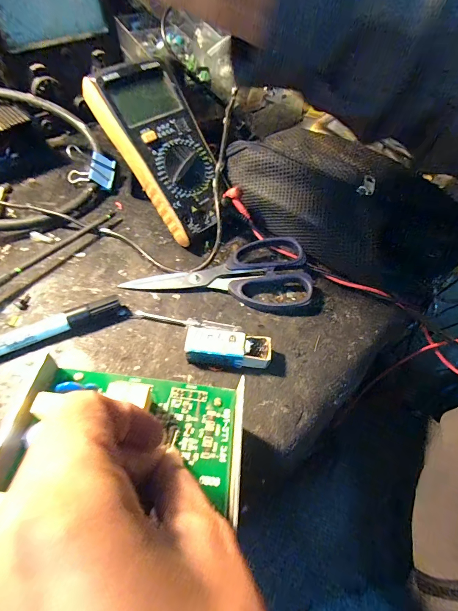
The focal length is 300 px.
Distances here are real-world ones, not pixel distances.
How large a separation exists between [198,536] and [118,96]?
329 millimetres

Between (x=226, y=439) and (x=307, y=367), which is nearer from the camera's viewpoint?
(x=226, y=439)

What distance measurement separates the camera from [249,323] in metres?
0.277

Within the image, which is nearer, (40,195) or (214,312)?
(214,312)

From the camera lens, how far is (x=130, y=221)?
13.64 inches

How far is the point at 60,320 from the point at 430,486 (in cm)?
37.3

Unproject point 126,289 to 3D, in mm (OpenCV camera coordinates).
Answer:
(-97, -16, 289)

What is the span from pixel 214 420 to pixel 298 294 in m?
0.166

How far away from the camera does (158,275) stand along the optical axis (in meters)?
0.297

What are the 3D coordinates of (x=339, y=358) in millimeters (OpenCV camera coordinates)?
(95, 46, 263)

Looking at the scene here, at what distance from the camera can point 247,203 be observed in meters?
0.323

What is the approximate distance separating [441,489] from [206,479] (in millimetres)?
254

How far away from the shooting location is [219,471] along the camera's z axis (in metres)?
0.155

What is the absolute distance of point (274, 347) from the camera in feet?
0.869

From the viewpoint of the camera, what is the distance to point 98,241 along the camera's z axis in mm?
327

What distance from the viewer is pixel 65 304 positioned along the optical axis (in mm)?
275

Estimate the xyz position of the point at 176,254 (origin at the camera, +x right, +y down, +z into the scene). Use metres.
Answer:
(-0.055, -0.054, 0.319)

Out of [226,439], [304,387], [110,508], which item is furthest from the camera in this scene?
[304,387]

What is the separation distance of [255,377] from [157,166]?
0.215 meters

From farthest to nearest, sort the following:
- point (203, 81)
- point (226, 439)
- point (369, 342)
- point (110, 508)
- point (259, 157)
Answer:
point (203, 81) → point (259, 157) → point (369, 342) → point (226, 439) → point (110, 508)

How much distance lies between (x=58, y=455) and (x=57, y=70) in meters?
0.497

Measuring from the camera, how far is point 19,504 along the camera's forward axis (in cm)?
6.2

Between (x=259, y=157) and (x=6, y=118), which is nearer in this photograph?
(x=259, y=157)
